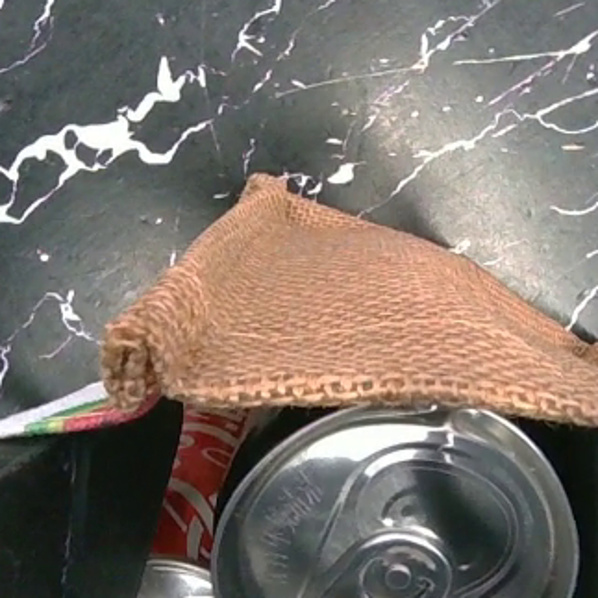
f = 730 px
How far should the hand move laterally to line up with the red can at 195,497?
Something like 0.030m left.

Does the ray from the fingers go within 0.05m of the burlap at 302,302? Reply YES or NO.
YES.

